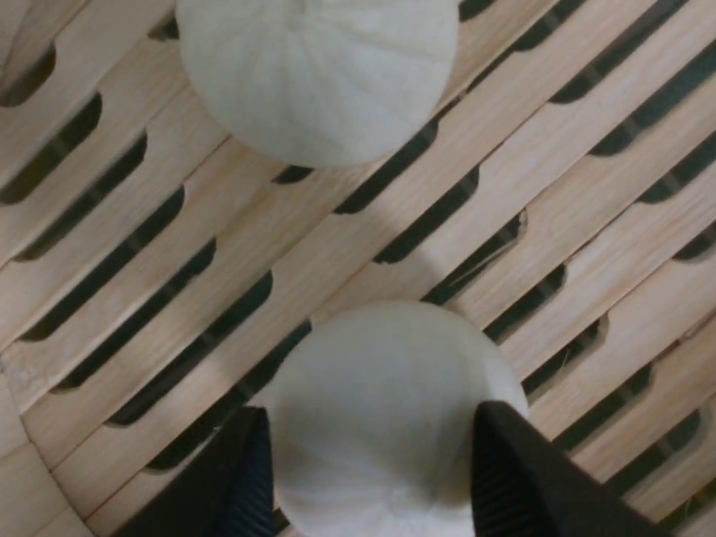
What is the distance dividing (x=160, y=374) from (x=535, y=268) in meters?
0.091

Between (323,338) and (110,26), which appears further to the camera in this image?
(110,26)

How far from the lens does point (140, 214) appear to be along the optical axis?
159mm

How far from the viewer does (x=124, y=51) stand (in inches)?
6.11

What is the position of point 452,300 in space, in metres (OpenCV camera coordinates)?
(0.021, 0.007, 0.153)

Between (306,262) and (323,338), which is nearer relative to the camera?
(323,338)

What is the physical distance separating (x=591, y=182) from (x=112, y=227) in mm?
110

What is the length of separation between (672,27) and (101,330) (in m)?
0.145

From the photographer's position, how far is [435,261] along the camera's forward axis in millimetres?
154

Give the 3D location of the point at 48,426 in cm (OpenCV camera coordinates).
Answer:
(-7.2, 3.7, 15.7)

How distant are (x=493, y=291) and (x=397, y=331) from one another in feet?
0.128

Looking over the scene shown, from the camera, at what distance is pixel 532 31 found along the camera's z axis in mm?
151

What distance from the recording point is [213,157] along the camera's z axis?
158 mm

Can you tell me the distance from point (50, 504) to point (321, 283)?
79mm

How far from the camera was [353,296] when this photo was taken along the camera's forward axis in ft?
0.510

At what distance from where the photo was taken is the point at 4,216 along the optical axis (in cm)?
15.4

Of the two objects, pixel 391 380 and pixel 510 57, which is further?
pixel 510 57

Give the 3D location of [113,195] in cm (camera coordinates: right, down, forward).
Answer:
(-5.7, -1.7, 15.7)

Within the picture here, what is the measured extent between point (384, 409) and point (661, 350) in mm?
74

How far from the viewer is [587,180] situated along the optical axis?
15.2 centimetres

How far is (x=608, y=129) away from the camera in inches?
5.95
